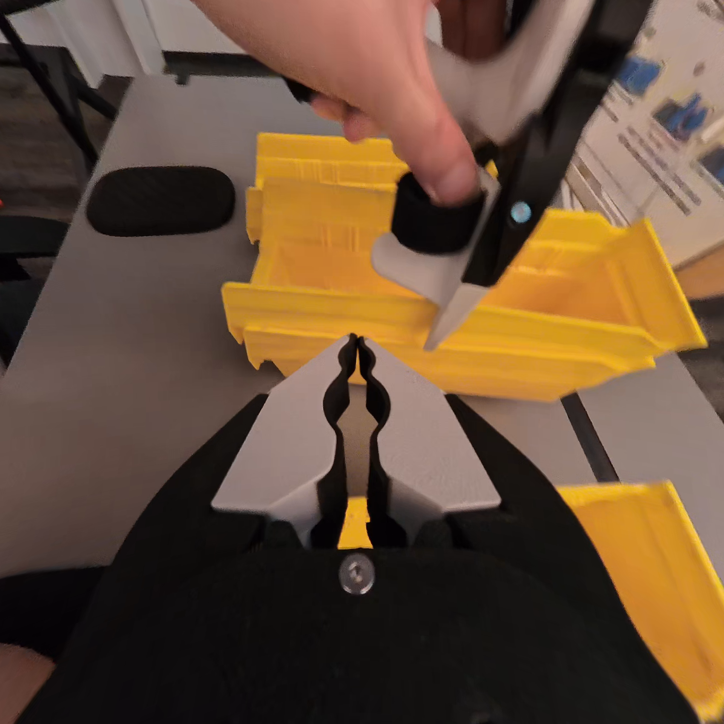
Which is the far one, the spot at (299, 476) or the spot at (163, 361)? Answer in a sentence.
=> Of the spot at (299, 476) and the spot at (163, 361), the camera is farther from the spot at (163, 361).
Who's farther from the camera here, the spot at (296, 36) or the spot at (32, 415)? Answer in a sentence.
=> Between the spot at (296, 36) and the spot at (32, 415), the one lying at greater depth is the spot at (32, 415).
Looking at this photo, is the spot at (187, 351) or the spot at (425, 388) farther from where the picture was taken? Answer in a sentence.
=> Of the spot at (187, 351) and the spot at (425, 388), the more remote from the camera is the spot at (187, 351).
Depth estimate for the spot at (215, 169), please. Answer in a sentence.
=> The image puts the spot at (215, 169) at a depth of 47.9 cm.
